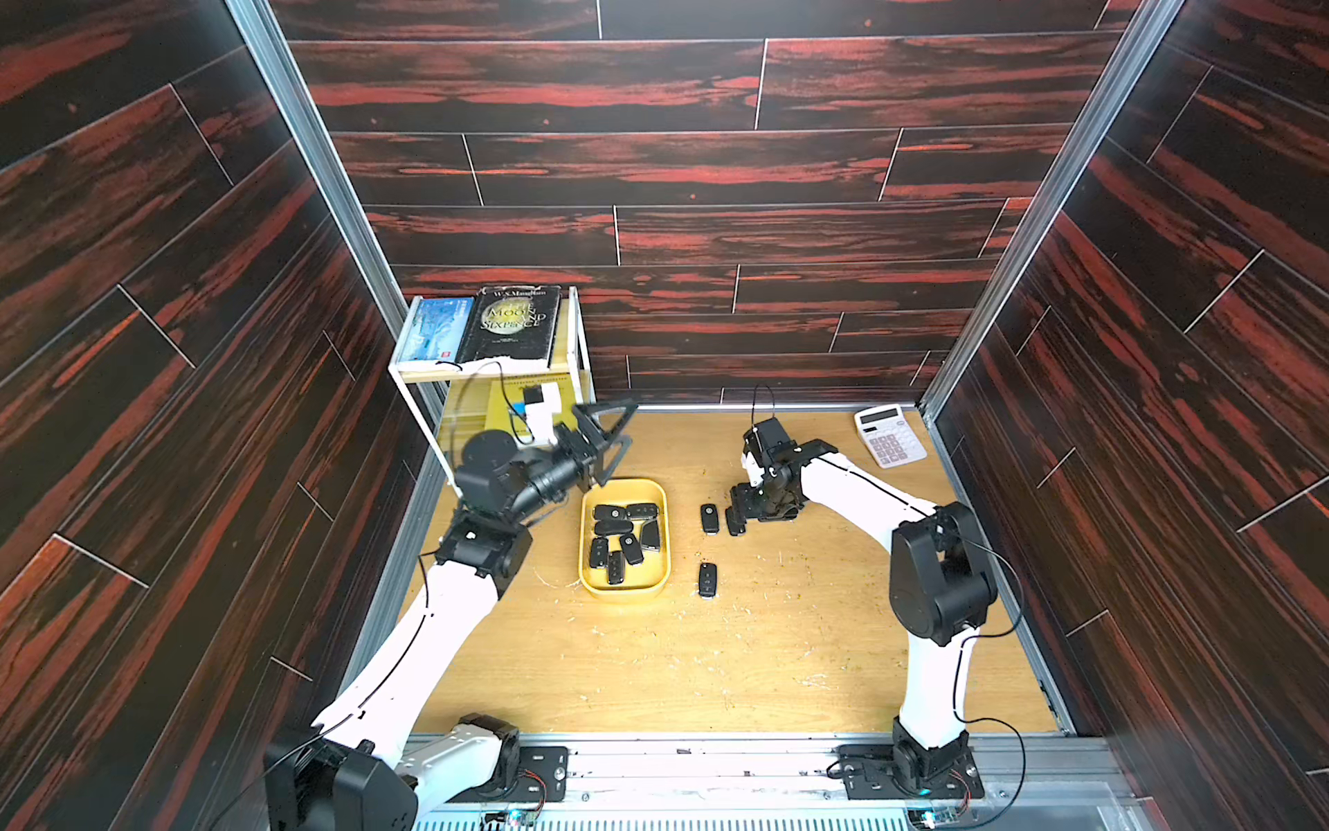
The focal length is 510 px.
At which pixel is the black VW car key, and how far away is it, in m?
(633, 555), 0.975 m
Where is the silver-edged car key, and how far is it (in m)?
(615, 564), 0.954 m
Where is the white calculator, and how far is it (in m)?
(888, 431), 1.155 m
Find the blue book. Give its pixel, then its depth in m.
(437, 332), 0.871 m
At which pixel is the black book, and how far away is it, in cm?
(505, 323), 87.9 cm
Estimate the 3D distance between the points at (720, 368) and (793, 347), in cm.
16.7
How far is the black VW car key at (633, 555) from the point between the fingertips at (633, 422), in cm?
38.3
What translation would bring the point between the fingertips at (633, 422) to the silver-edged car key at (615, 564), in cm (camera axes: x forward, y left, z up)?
28.5, 4.9, -24.5
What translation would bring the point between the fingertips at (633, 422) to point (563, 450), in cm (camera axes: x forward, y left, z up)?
-5.6, 8.1, -3.8
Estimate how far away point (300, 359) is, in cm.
77.8
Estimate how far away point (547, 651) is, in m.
0.879
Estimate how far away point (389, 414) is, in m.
1.030
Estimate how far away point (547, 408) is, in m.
0.651
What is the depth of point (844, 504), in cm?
63.5
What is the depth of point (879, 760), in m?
0.758
